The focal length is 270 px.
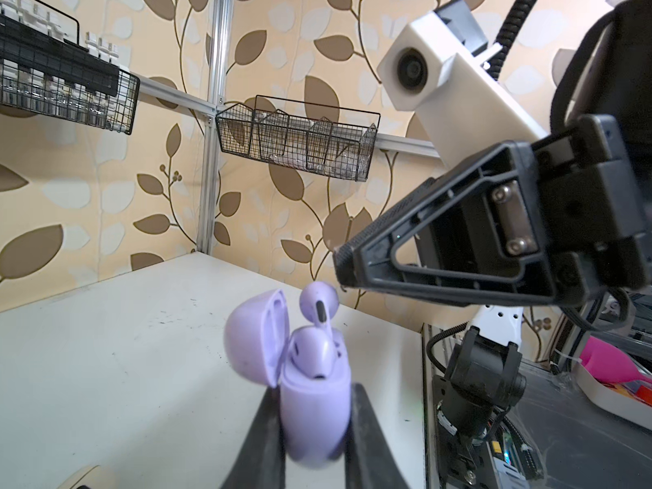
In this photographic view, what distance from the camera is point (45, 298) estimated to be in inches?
20.71

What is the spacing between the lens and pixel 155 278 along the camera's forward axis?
0.65 metres

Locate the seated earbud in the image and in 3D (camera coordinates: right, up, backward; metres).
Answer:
[312, 357], at (-0.004, -0.029, -0.075)

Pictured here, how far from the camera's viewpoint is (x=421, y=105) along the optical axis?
15.6 cm

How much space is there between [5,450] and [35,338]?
0.19 metres

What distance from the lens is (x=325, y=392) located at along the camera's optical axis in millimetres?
70

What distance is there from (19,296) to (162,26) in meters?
0.61

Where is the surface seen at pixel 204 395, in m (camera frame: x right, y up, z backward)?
(-0.175, -0.203, -0.387)

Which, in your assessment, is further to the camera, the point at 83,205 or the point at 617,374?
the point at 617,374

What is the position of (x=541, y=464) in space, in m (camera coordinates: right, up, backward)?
(0.308, -0.295, -0.403)

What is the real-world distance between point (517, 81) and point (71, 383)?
0.93 meters

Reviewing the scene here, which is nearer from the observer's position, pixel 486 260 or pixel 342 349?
pixel 342 349

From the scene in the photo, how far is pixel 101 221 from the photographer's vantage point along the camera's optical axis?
593mm

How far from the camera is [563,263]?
0.11 m

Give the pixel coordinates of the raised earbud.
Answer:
(318, 302)

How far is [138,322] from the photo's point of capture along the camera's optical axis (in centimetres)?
49.7

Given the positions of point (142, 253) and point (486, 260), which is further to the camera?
point (142, 253)

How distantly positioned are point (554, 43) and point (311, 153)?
527 millimetres

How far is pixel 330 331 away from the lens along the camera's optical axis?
0.08 meters
